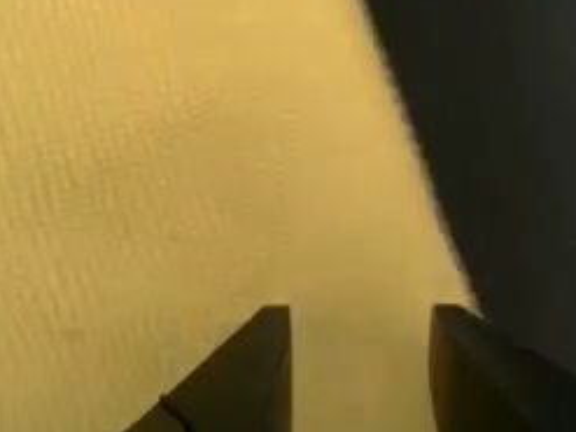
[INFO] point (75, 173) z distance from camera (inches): 5
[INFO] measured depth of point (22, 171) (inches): 5
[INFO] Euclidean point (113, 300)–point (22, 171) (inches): 1
